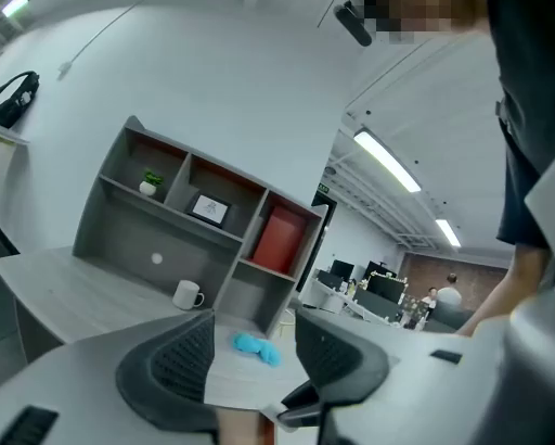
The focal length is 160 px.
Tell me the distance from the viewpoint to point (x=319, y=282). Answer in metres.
3.42 m.

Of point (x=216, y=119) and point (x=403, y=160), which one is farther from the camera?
Point (x=403, y=160).

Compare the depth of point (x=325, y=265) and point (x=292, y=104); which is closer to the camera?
Point (x=292, y=104).

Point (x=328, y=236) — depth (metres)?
3.92 m.

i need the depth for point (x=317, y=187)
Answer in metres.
0.83 m.

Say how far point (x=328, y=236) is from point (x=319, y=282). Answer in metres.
1.15 m.

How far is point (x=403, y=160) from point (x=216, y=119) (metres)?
2.60 m.

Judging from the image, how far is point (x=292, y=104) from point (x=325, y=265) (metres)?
3.68 m.

